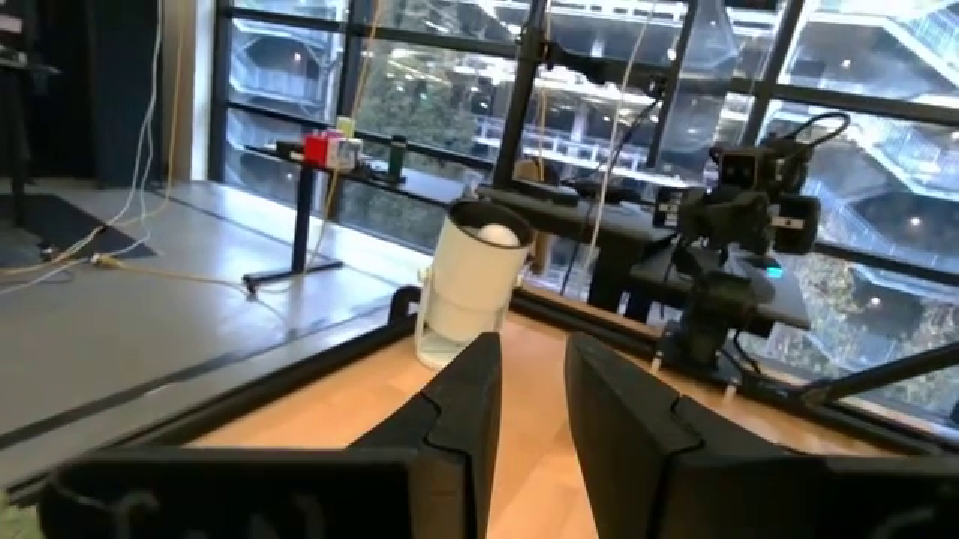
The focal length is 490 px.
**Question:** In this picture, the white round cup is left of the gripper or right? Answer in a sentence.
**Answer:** The answer is left.

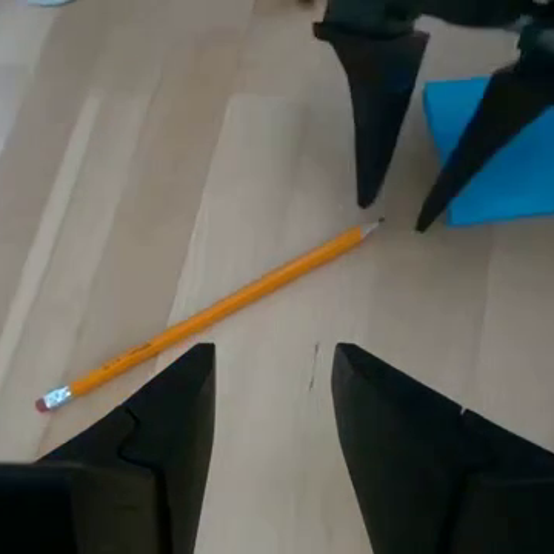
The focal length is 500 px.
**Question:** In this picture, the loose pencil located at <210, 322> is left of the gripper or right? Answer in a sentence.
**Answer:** The answer is left.

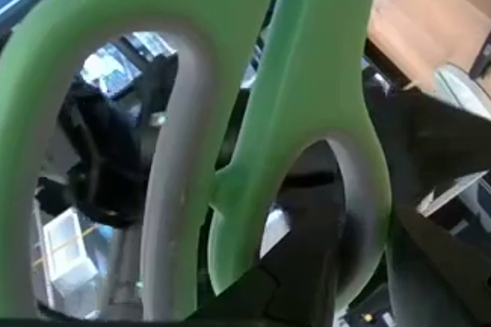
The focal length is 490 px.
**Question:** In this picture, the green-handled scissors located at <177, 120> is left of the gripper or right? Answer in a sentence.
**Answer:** The answer is left.

